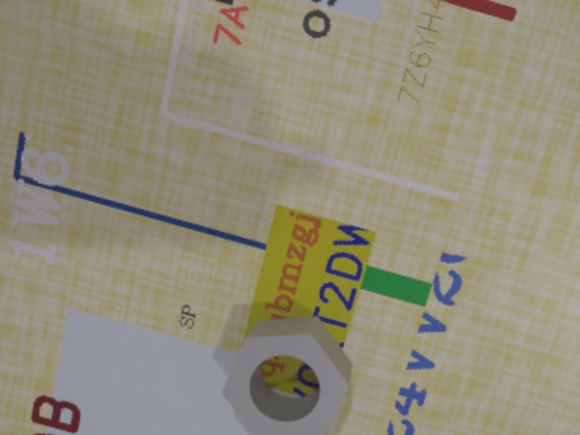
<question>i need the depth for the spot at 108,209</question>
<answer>253 mm</answer>
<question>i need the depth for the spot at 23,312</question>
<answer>264 mm</answer>
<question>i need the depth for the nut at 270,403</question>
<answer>243 mm</answer>
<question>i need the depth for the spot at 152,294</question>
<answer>255 mm</answer>
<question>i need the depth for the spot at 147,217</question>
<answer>251 mm</answer>
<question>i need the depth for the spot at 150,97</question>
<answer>244 mm</answer>
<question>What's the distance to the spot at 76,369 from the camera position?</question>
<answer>265 mm</answer>
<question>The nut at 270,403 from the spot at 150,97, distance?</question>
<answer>115 mm</answer>
